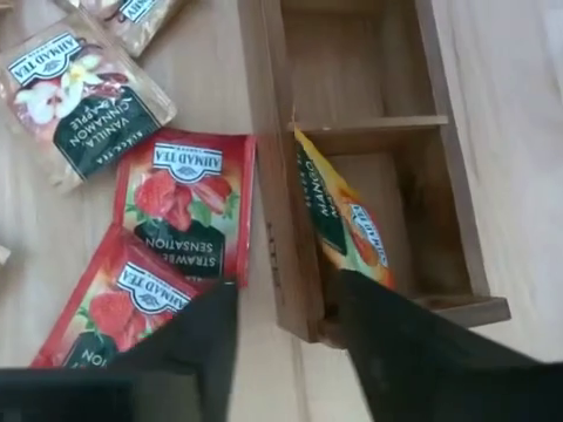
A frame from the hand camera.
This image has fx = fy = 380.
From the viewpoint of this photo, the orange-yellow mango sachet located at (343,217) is 0.136 meters away.
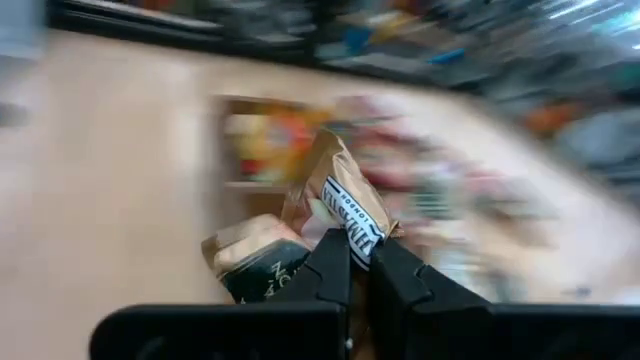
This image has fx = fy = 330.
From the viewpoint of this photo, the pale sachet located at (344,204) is 0.100 meters away.
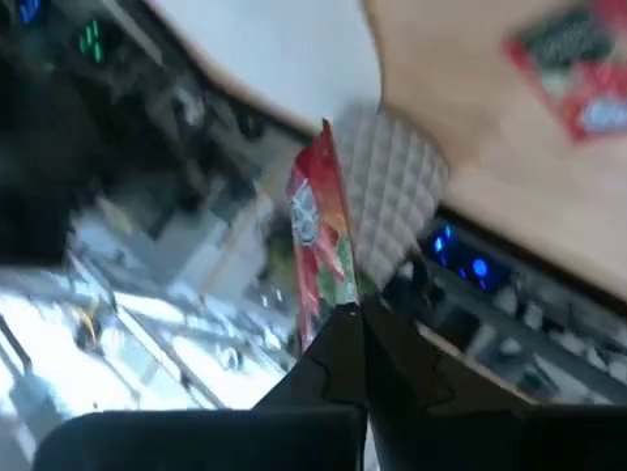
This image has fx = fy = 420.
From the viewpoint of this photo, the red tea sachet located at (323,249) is 0.126 meters away.
